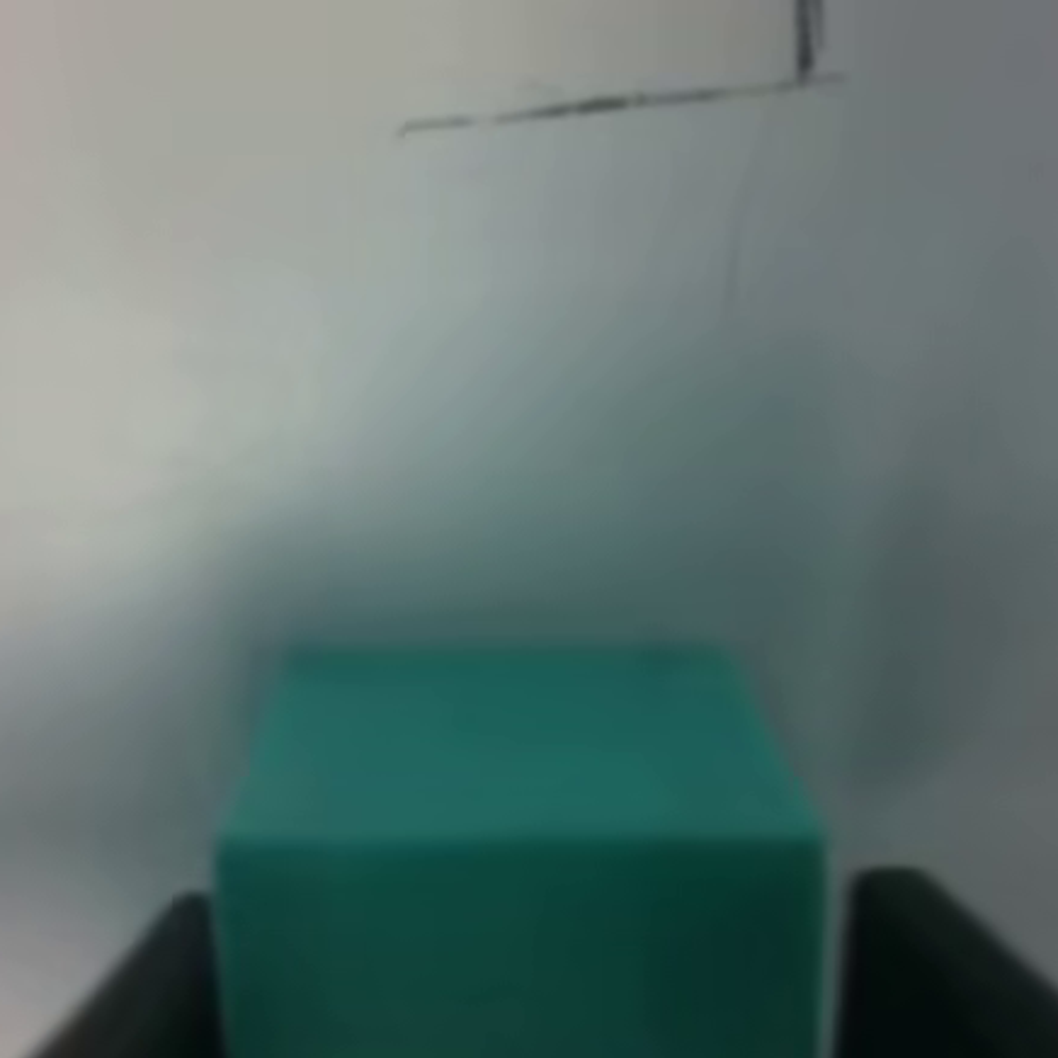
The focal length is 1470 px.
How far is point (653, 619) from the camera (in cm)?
12.3
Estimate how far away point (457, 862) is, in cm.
9.8
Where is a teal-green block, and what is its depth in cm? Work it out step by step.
Pixel: (520, 828)
Edges: (214, 906), (826, 906)
Apparent size = 826 - 214 = 612 px
True size ≈ 4.1 cm
Depth = focal length · true size / apparent size = 1470 · 4.1 / 612 = 9.8 cm
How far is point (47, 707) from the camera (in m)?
0.124
